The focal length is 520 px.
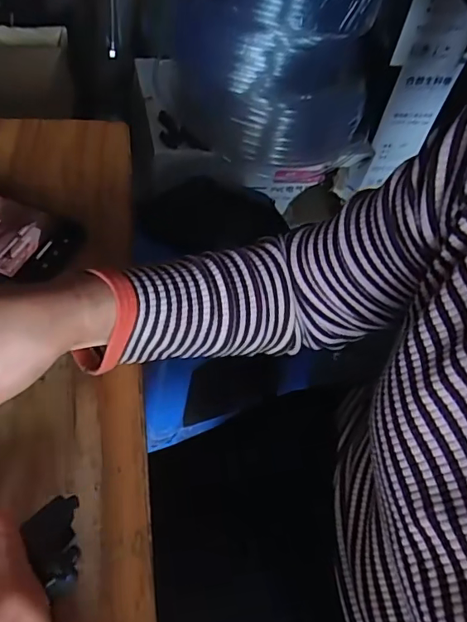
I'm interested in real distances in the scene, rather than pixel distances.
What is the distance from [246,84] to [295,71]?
0.086 m

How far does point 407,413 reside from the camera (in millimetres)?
254

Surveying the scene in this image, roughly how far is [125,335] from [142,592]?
13.5cm

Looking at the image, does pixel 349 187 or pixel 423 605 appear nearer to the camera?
pixel 423 605

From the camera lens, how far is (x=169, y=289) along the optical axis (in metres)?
0.312

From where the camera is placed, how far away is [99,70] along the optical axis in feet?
3.647

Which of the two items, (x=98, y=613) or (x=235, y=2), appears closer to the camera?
(x=98, y=613)

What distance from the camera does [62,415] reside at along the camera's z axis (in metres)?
0.319

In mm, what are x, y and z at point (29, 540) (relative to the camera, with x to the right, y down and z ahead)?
(-100, 111, 246)

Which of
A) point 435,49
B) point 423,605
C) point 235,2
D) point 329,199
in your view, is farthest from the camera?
point 329,199

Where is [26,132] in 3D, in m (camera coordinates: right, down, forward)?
(-0.203, -0.175, 0.483)

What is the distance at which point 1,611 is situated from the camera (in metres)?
0.194

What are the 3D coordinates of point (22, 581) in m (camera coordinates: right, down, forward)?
(-0.087, 0.111, 0.208)

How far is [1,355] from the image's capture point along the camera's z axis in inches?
9.35

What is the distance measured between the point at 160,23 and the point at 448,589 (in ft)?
3.739

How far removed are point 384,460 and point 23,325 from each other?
0.621 ft

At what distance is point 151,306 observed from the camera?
11.79 inches

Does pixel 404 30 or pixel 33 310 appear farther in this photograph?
pixel 404 30

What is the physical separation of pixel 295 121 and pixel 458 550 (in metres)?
0.774

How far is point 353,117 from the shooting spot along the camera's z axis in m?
0.927

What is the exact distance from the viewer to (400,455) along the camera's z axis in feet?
0.837

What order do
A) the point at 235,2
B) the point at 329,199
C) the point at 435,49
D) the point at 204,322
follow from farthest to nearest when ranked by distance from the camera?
the point at 329,199, the point at 435,49, the point at 235,2, the point at 204,322

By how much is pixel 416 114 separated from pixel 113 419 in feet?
3.089
